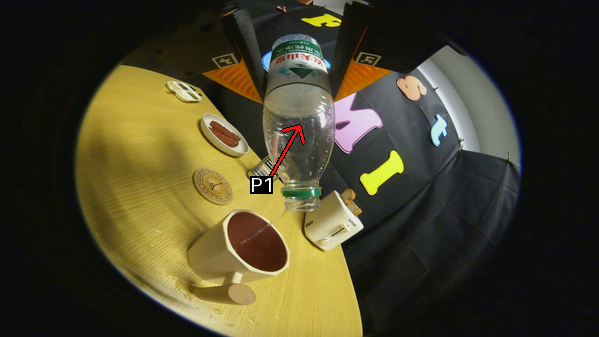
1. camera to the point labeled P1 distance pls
10.4 cm
